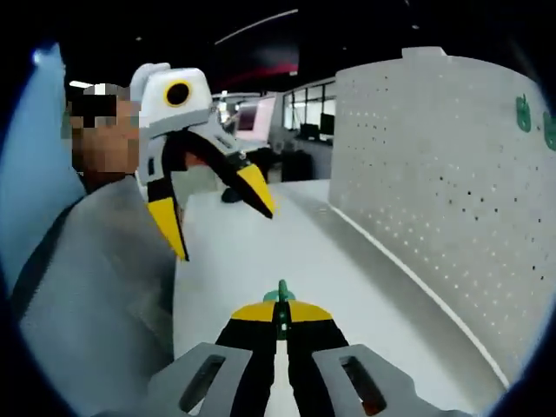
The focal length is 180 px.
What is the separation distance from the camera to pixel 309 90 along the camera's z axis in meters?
4.661

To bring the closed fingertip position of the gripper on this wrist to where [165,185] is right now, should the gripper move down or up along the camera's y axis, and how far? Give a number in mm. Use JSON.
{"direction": "up", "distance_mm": 79}

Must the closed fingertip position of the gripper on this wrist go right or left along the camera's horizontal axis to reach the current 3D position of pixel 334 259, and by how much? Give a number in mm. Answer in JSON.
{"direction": "right", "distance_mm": 83}

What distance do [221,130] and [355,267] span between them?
11.44 inches

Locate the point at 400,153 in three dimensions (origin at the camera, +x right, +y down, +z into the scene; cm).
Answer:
(20.3, -10.5, 25.3)

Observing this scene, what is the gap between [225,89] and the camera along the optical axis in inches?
28.82

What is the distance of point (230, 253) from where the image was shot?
32.3 centimetres

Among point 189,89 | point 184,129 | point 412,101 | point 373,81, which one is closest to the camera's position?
point 189,89

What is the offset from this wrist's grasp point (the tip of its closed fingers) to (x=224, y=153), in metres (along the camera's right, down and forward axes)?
(-0.063, -0.112, 0.029)

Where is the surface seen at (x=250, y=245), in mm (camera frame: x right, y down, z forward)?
(-59, 58, 346)

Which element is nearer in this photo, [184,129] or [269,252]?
[184,129]

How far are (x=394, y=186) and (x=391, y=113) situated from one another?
0.134 metres

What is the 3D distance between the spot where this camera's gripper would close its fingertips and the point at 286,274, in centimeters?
15.9

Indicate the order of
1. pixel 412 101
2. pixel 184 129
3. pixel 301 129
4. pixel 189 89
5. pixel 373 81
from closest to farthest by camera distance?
pixel 189 89
pixel 184 129
pixel 412 101
pixel 373 81
pixel 301 129

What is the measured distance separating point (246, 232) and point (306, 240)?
0.126 meters

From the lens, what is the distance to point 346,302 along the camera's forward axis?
230mm

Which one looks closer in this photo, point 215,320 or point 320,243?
point 215,320

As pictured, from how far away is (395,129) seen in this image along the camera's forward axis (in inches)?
9.83

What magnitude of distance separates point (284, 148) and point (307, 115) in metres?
2.380

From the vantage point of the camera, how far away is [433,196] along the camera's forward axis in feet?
0.683

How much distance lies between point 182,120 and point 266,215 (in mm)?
128

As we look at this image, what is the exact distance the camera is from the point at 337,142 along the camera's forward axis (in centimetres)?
41.7

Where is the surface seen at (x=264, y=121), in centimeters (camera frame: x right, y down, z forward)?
(-7.7, -43.0, 76.5)

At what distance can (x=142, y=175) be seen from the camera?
12.1cm

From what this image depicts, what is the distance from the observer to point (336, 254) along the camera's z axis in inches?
12.85

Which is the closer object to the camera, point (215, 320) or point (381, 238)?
point (215, 320)

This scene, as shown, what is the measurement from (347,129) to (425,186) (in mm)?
226
